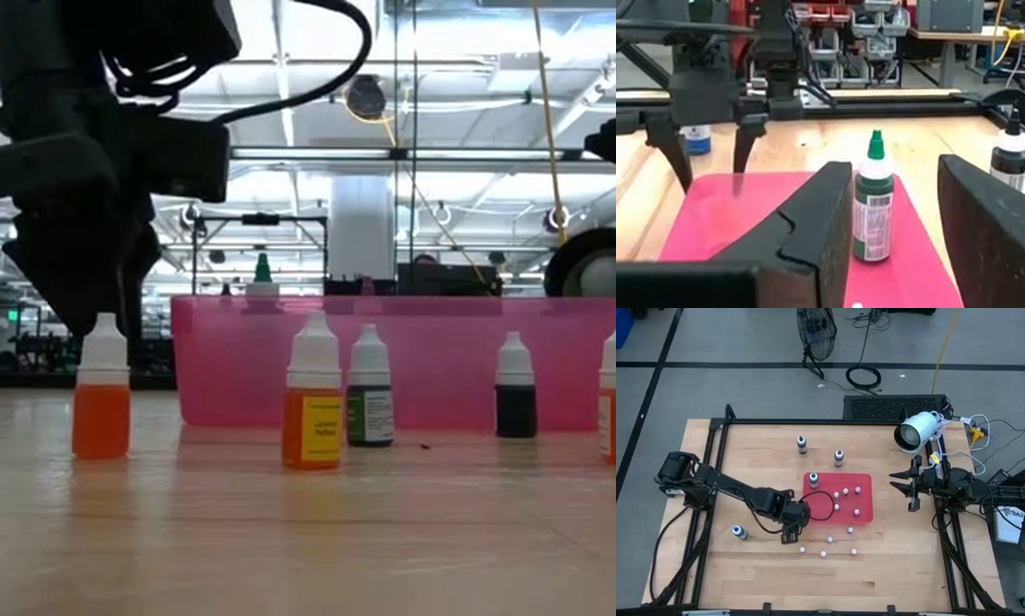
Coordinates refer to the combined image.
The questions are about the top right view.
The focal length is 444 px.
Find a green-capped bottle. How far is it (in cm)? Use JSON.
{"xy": [874, 203], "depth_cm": 37.4}
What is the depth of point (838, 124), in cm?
73.4
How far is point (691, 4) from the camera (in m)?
0.35
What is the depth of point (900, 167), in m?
0.58
